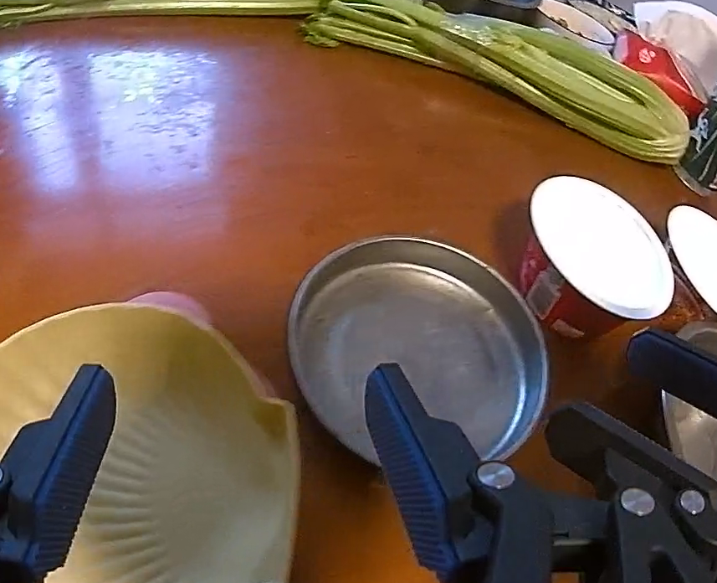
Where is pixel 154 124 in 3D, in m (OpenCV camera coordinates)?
(-0.145, -0.120, 0.334)

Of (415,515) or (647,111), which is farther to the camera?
(647,111)

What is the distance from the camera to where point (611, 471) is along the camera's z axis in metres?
0.111

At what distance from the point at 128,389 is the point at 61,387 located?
0.031m

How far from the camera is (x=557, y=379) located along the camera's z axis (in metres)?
0.288

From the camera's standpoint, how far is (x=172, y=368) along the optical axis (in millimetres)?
201

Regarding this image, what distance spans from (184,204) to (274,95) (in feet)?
0.469

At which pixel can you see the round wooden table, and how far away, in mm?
(123, 177), 298 mm

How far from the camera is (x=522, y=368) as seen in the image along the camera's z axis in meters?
0.276

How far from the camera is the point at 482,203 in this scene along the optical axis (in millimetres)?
363

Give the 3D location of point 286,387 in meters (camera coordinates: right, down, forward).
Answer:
(-0.034, 0.047, 0.245)

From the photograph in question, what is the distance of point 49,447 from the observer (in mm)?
77

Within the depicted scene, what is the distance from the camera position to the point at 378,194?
1.121 ft

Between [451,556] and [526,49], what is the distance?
18.42 inches

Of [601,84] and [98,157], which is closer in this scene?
[98,157]

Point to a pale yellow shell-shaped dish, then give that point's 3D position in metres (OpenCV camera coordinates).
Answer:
[167,477], at (-0.070, 0.074, 0.180)

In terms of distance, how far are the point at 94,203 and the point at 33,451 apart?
9.62 inches

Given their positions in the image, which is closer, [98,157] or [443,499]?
[443,499]

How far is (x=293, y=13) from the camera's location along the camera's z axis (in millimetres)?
465

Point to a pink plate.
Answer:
(167,302)

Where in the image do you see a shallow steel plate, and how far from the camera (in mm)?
(416, 352), 274 mm
